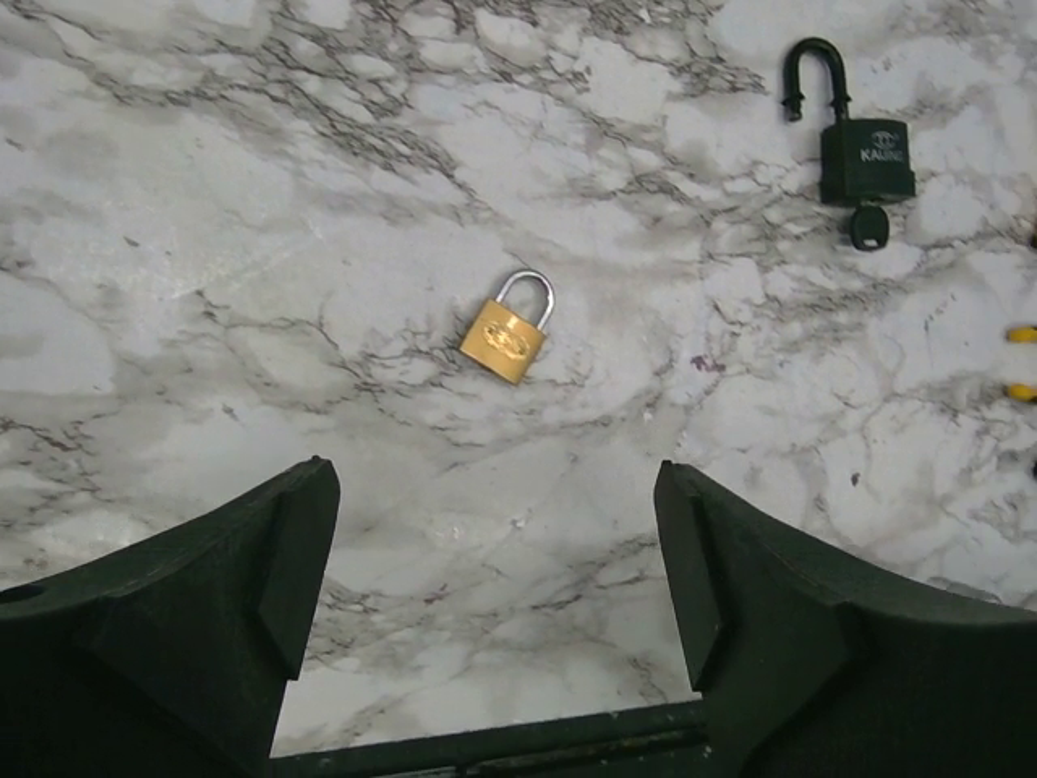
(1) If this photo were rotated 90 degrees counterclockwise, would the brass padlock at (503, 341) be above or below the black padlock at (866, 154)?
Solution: below
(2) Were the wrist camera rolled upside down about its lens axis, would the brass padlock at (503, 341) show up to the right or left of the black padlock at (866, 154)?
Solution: right
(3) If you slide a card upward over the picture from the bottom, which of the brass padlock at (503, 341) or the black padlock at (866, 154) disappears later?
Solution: the black padlock
